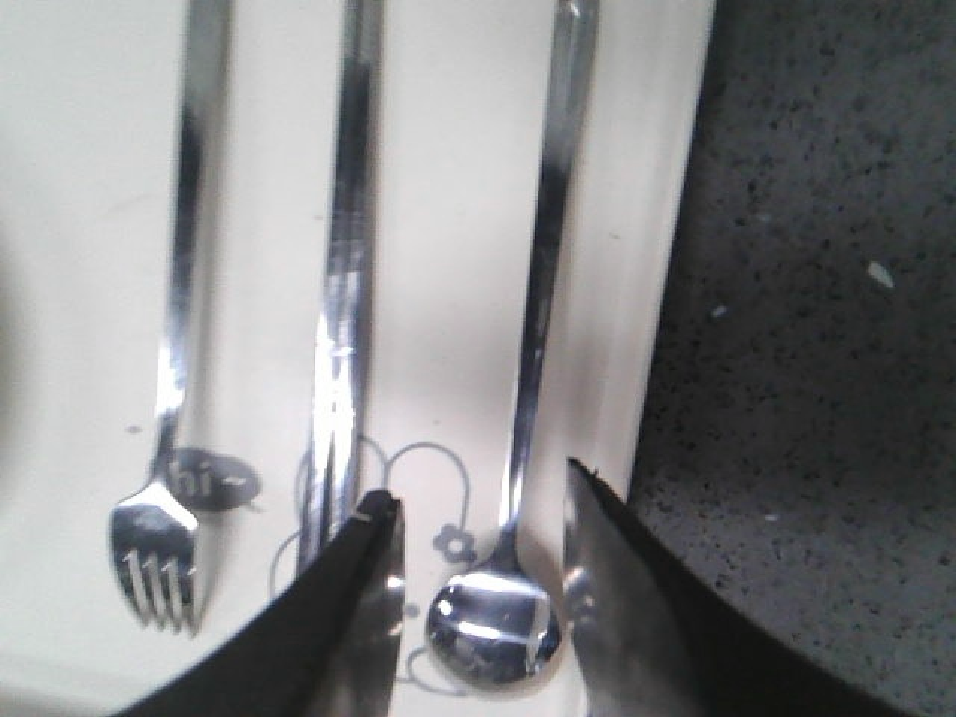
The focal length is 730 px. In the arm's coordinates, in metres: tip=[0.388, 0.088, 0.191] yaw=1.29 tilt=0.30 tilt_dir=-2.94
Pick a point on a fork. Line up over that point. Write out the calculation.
Fork: pixel (151, 526)
Spot straight below the gripper: (531, 436)
Error right in the image ≈ -0.099 m
Error up in the image ≈ -0.021 m
Image right, in the arm's axes = (cos(yaw), sin(yaw)) = (cos(1.29), sin(1.29)) = (0.277, 0.961)
Image up, in the arm's axes = (-sin(yaw), cos(yaw)) = (-0.961, 0.277)
Move = error right * image right + error up * image up = -0.099 * (0.277, 0.961) + (-0.021) * (-0.961, 0.277) = (-0.007, -0.101) m
Goal = tip + move = (0.388, 0.088) + (-0.007, -0.101) = (0.381, -0.013) m
Distance to move = sqrt((-0.007)^2 + (-0.101)^2) = 0.101 m
Lined up before the move (within 0.02 m)? 0.101 >= 0.02, so no
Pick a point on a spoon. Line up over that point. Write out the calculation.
Spoon: pixel (493, 631)
Spot straight below the gripper: (531, 436)
Error right in the image ≈ -0.012 m
Error up in the image ≈ -0.053 m
Image right, in the arm's axes = (cos(yaw), sin(yaw)) = (cos(1.29), sin(1.29)) = (0.277, 0.961)
Image up, in the arm's axes = (-sin(yaw), cos(yaw)) = (-0.961, 0.277)
Move = error right * image right + error up * image up = -0.012 * (0.277, 0.961) + (-0.053) * (-0.961, 0.277) = (0.048, -0.026) m
Goal = tip + move = (0.388, 0.088) + (0.048, -0.026) = (0.436, 0.062) m
Distance to move = sqrt(0.048^2 + (-0.026)^2) = 0.055 m
Lined up before the move (within 0.02 m)? 0.055 >= 0.02, so no
